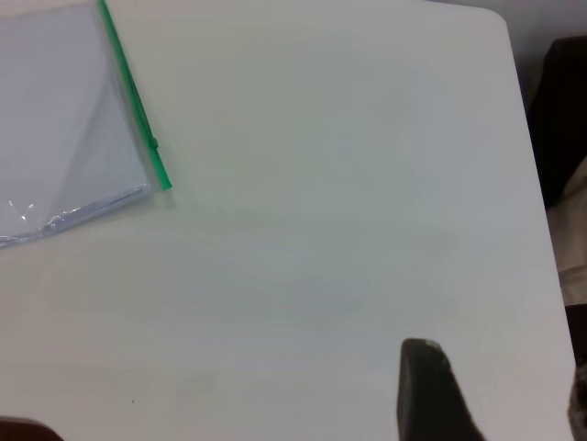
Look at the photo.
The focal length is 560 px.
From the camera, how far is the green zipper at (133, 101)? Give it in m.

Somewhere near 0.593 meters.

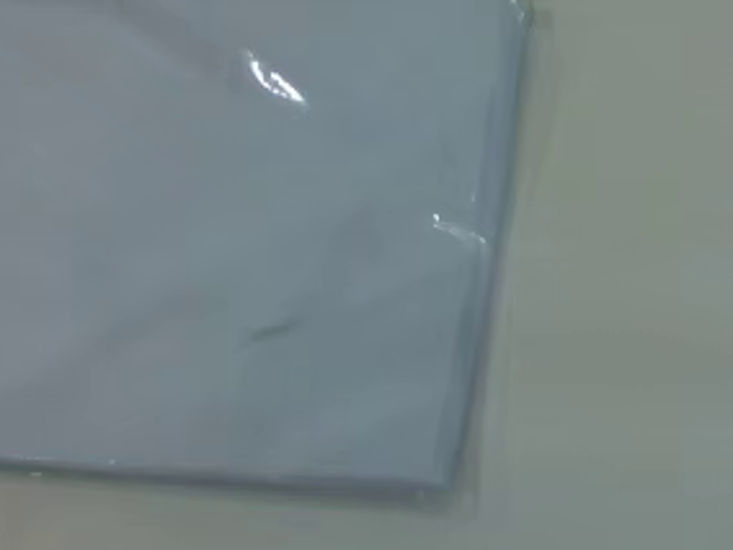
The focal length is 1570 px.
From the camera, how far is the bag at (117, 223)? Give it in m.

Somewhere near 0.592 meters.

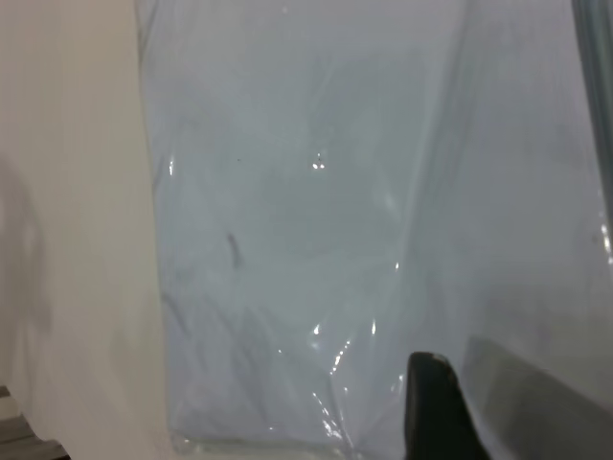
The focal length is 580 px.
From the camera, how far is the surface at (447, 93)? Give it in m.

Somewhere near 0.152 meters.

